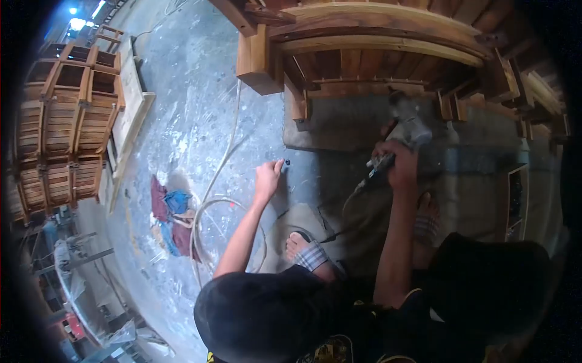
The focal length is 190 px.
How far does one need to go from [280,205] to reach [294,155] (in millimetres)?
166

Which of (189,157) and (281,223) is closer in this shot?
(281,223)

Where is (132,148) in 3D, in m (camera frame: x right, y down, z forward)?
(-0.975, -0.214, 0.804)

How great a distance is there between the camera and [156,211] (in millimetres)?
768

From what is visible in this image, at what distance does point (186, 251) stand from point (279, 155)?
2.112ft

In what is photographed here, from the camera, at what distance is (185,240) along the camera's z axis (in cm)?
73.0

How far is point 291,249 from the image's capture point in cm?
56.3

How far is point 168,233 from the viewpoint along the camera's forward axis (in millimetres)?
760

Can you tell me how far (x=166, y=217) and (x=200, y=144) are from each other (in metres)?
0.413

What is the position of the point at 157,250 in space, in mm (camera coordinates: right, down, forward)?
(-793, 397, 825)

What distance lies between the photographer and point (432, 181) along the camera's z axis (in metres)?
0.452

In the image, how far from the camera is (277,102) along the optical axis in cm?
56.1

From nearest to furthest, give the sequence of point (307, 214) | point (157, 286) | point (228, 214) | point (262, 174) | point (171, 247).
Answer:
point (262, 174), point (307, 214), point (228, 214), point (171, 247), point (157, 286)

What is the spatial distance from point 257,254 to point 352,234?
34.6 centimetres

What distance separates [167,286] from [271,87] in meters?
1.266

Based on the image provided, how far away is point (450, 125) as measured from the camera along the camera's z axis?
0.421 meters

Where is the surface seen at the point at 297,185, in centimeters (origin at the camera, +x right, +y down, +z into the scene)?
(1.6, 0.7, 57.8)

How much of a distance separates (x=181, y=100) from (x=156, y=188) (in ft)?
1.470

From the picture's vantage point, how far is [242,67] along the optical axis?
0.214m

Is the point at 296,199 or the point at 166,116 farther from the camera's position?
the point at 166,116

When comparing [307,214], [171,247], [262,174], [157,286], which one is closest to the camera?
[262,174]

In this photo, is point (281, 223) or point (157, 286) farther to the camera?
point (157, 286)

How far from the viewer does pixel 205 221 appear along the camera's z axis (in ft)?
2.260
